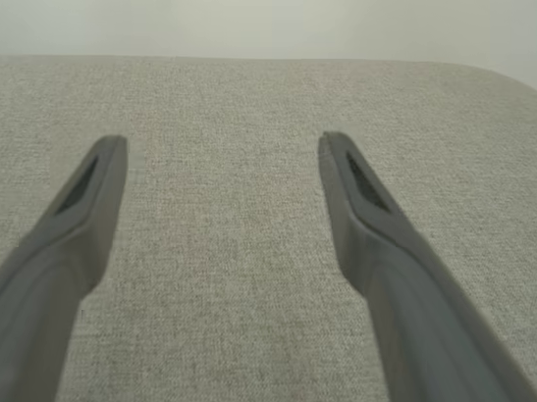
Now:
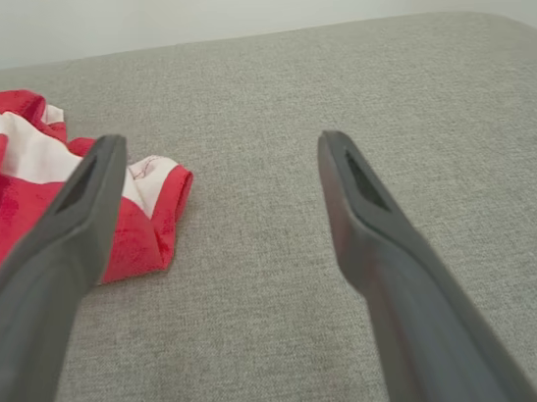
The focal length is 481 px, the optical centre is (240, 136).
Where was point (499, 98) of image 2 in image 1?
[523, 185]
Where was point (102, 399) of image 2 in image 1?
out of view
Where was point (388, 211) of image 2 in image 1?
on the gripper
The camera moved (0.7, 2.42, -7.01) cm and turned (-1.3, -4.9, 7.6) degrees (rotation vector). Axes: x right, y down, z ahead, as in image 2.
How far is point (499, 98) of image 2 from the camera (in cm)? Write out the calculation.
Same point in image 1: (523, 185)
Lens distortion: small
With the camera's turn undone = (523, 185) rotated by (1.3, 4.9, -7.6) degrees = (585, 134)
Disparity in x = 585 - 499 = 86 px
Pixels from centre = 585 - 240 = 345 px
Depth = (focal length × move right - pixels from centre × move ahead) / disparity = (481 × 0.7 - 345 × (-7.01)) / 86 = (336.7 - (-2418.45)) / 86 = 2755.15 / 86 = 32.0 cm
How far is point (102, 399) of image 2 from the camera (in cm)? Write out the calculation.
Same point in image 1: out of view, so can't triangulate
Depth by eye ≈ 17.4 cm
